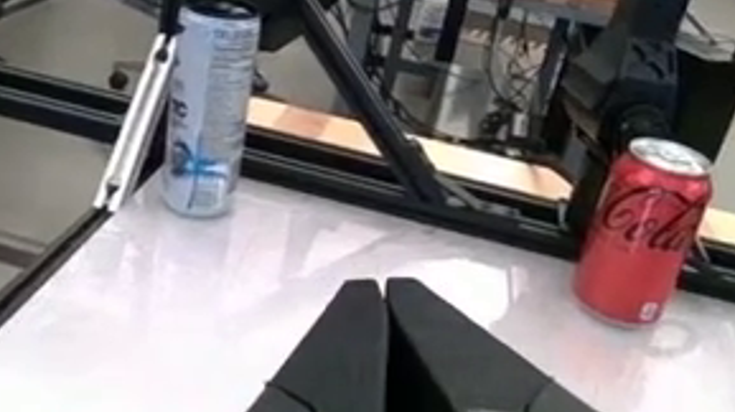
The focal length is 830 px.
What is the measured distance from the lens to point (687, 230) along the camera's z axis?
57.9 centimetres

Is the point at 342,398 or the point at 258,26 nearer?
the point at 342,398

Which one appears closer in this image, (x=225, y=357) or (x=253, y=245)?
(x=225, y=357)

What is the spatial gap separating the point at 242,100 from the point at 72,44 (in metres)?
3.00

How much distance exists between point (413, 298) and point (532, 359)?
0.47 m

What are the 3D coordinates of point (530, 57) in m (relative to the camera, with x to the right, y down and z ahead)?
(0.635, -0.590, 3.300)

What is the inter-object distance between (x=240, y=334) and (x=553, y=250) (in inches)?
11.39

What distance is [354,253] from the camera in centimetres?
62.4

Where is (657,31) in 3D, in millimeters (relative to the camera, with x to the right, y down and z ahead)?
(209, -127, 612)

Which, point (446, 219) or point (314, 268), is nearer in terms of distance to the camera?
point (314, 268)

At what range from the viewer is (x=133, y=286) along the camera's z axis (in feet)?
1.73

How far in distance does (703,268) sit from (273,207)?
34.7 centimetres

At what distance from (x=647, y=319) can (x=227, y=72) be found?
34.5 centimetres

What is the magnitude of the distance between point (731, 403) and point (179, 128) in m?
0.41

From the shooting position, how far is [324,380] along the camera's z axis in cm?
7.6

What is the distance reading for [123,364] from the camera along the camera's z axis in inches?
18.06

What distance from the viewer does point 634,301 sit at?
59.4 centimetres

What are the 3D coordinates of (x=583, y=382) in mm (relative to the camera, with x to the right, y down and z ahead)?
(136, 112, 538)

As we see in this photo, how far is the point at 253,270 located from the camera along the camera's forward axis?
0.57 meters

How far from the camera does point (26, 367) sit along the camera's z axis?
1.441ft

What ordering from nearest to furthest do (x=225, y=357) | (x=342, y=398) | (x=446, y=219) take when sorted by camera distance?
(x=342, y=398) → (x=225, y=357) → (x=446, y=219)

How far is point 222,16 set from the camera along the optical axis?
0.57 metres

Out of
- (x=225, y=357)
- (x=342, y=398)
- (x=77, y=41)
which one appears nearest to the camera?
(x=342, y=398)
